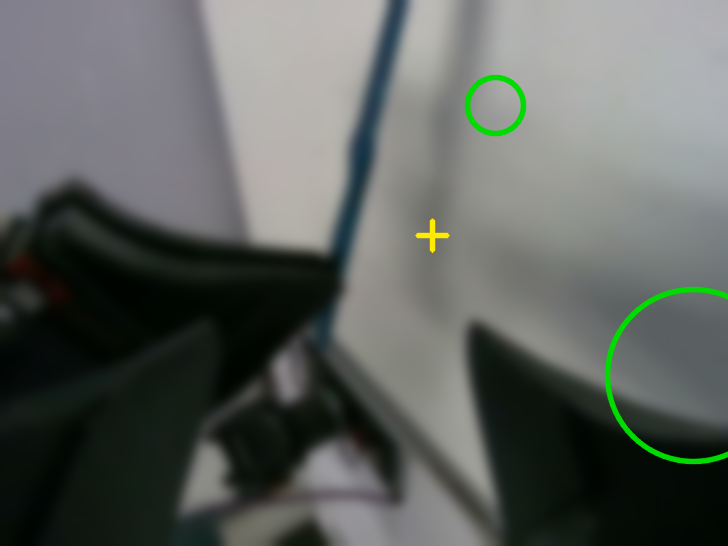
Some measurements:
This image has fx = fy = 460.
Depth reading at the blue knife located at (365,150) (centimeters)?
Roughly 20.6 cm.
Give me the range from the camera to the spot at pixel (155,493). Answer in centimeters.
Roughly 10.1 cm.
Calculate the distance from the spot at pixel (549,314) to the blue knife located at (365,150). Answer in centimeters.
Roughly 11.9 cm.
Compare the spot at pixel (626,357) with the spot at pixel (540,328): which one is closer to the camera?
The spot at pixel (626,357).
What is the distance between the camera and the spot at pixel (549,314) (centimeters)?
Roughly 22.4 cm.
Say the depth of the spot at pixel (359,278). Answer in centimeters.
Roughly 39.5 cm.
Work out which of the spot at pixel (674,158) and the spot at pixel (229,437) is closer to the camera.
The spot at pixel (674,158).
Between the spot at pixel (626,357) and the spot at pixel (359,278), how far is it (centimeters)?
Roughly 23.4 cm.
